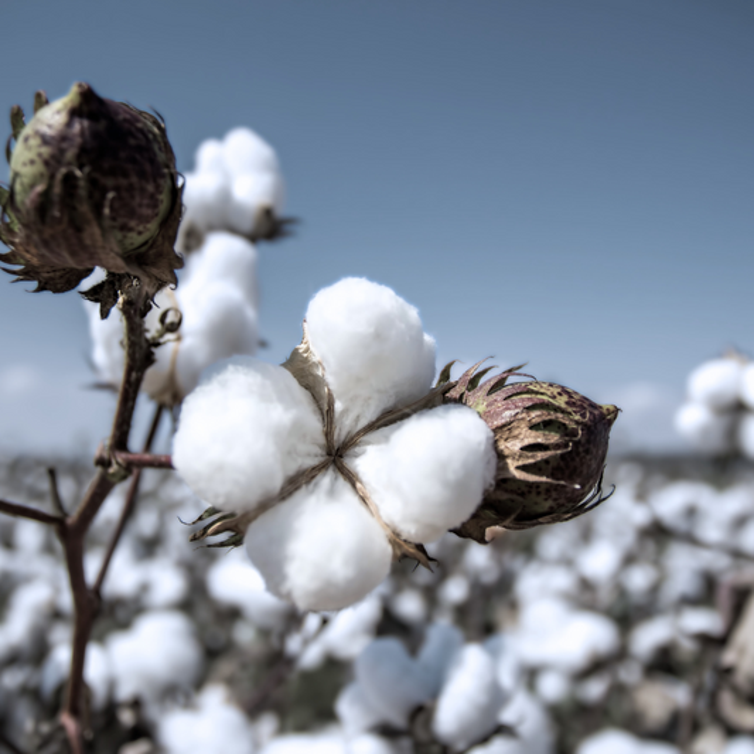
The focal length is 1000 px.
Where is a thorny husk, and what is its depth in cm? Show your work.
Pixel: (536, 450)
Edges: (519, 367), (551, 522)
Span in the image = sqrt((551 - 519)^2 + (522 - 367)^2) = 158 px
Physical span ≈ 3.2 cm
Distance = focal length * physical span / span in the image = 1000 * 3.2 / 158 = 20.3 cm
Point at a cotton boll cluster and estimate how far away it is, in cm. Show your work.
Pixel: (348, 480)
Edges: (258, 567), (419, 321)
Span in the image = sqrt((419 - 258)^2 + (567 - 321)^2) = 294 px
Physical span ≈ 5.7 cm
Distance = focal length * physical span / span in the image = 1000 * 5.7 / 294 = 19.4 cm
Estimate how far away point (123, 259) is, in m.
0.207
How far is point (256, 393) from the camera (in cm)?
19.5
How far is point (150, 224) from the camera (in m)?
0.204
